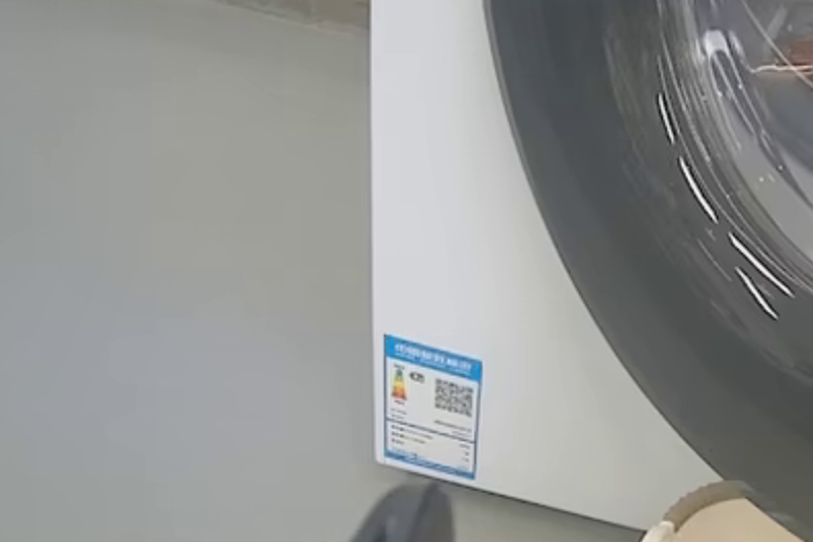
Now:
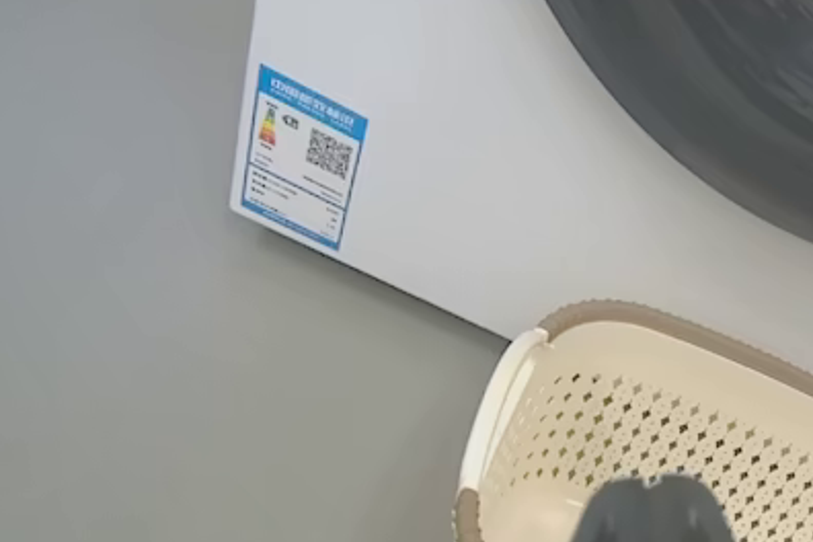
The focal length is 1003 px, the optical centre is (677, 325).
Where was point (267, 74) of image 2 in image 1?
[391, 342]
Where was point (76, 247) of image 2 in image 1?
[245, 522]
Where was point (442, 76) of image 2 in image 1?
[539, 307]
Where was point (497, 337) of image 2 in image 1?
[633, 531]
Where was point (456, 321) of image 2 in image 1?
[593, 523]
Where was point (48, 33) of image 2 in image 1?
[194, 332]
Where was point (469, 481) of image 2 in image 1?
out of view
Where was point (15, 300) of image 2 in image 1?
out of view
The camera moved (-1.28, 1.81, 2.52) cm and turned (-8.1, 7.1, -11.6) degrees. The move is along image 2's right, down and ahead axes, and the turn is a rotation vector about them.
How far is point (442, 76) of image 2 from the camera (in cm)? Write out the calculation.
Match in image 1: (539, 307)
Lens distortion: small
Without the rotation = (539, 307) rotated by (8.1, -7.1, 11.6) degrees = (429, 121)
Disparity in y = 121 − 76 = 45 px
Pixels from centre = 121 − 325 = -204 px
Depth = (focal length × move down − pixels from centre × move ahead) ÷ disparity = (1003 × 1.81 − (-204) × 2.52) ÷ 45 = (1815.43 − (-514.08)) ÷ 45 = 2329.51 ÷ 45 = 51.8 cm
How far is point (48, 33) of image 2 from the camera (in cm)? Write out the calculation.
Match in image 1: (194, 332)
Lens distortion: too large to triangulate
Estimated depth ≈ 65.5 cm
